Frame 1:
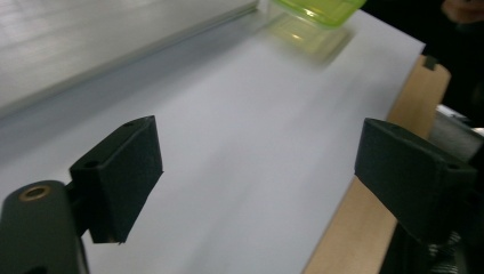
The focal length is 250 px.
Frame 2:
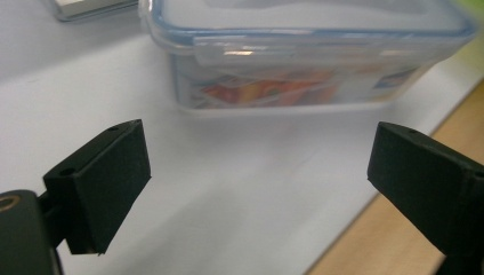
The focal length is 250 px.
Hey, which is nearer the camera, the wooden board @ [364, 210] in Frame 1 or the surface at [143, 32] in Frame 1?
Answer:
the wooden board @ [364, 210] in Frame 1
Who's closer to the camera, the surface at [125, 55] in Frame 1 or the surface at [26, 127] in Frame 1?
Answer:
the surface at [26, 127] in Frame 1
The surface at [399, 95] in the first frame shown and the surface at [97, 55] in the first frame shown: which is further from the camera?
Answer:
the surface at [399, 95] in the first frame shown
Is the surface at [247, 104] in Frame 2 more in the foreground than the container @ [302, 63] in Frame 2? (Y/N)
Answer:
N
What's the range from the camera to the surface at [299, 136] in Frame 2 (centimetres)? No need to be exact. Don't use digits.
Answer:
seventeen centimetres
